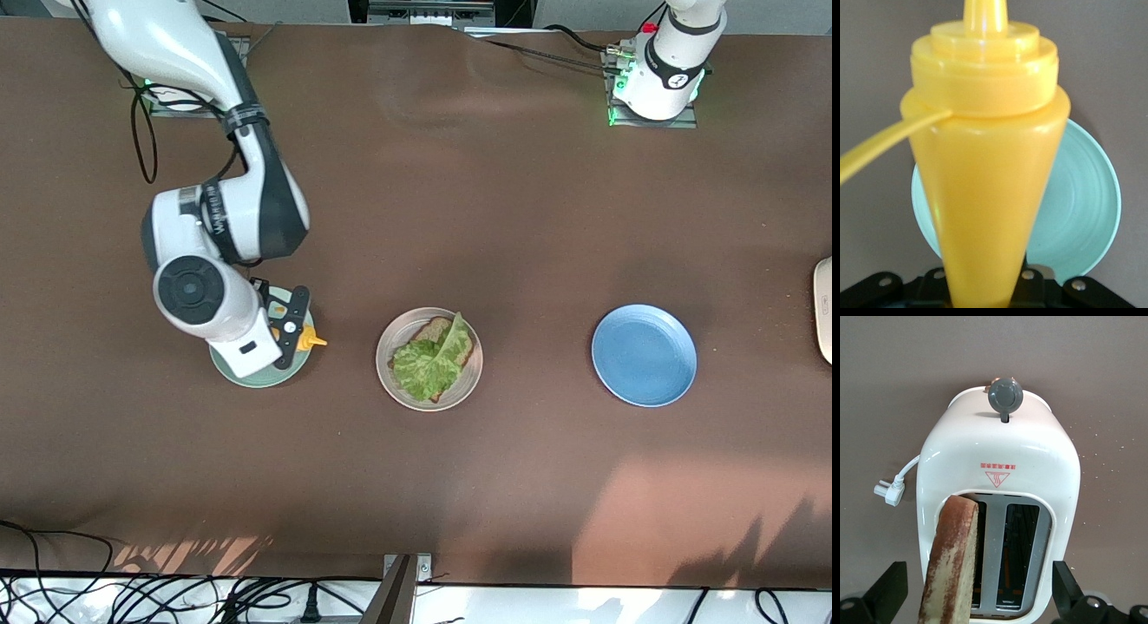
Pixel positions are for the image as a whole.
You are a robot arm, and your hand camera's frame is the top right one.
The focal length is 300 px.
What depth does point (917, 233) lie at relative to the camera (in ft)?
1.169

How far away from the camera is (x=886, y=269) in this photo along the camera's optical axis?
38.3 cm

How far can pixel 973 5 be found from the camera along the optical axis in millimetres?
80

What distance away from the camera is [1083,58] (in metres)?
0.259

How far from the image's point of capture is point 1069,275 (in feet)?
0.992

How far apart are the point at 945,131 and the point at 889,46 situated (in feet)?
0.850

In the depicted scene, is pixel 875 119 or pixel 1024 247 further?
pixel 875 119

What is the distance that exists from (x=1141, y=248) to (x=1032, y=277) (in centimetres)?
23.7

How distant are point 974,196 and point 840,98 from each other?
0.976ft

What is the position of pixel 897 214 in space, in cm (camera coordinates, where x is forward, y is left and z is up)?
(35.3, 10.9, -6.8)

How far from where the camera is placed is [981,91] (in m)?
0.072

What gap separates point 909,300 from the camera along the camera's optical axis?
0.111 metres

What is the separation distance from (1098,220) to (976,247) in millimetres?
232

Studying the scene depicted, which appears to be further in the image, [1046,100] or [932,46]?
[1046,100]

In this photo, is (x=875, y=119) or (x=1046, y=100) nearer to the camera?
(x=1046, y=100)

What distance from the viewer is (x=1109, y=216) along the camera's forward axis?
277 millimetres

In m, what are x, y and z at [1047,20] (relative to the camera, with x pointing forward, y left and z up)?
(0.256, -0.047, 0.116)
